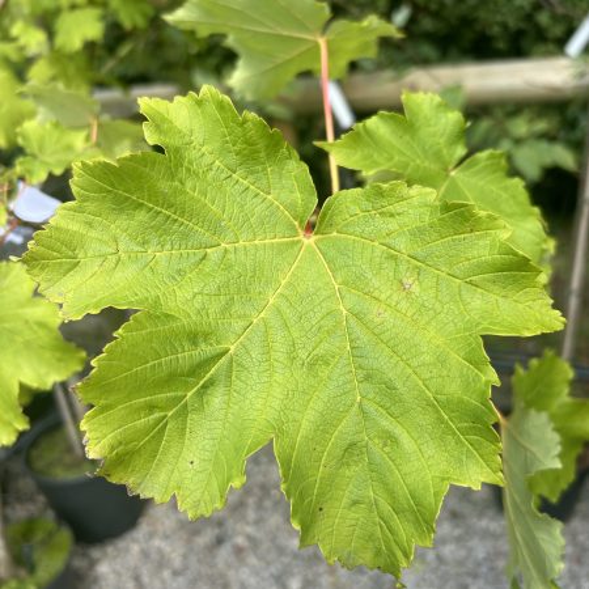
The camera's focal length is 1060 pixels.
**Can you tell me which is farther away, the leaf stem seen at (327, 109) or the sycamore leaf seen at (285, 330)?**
The leaf stem

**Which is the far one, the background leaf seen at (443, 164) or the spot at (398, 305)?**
The background leaf seen at (443, 164)

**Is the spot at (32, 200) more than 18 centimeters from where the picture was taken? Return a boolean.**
True

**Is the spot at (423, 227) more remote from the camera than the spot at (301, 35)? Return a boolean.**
False

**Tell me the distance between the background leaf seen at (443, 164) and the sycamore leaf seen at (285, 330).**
10 centimeters

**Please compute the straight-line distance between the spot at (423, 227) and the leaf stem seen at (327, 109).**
8 centimeters

